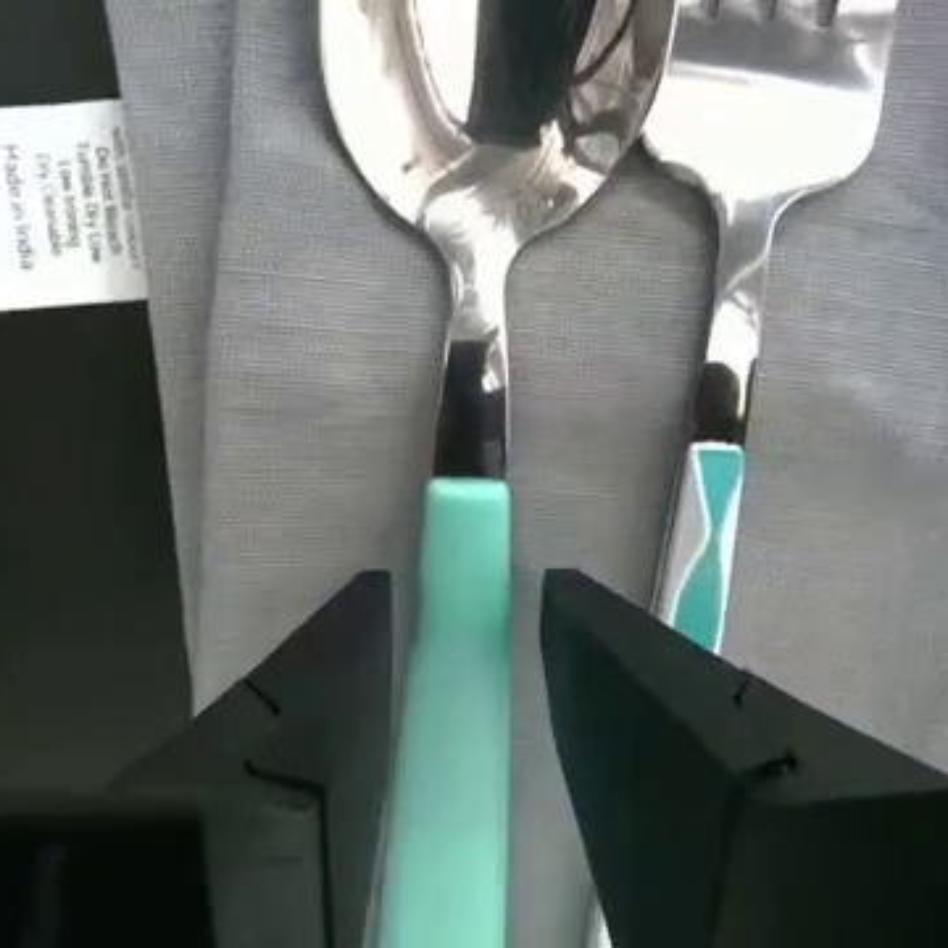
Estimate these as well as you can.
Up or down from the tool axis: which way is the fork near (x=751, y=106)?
Up.
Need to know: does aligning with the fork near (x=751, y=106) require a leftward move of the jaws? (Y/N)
N.
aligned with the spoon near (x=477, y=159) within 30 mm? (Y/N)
N.
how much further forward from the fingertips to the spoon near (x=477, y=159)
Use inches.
Approx. 0.5 in.
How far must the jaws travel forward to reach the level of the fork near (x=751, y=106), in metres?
Approx. 0.013 m.
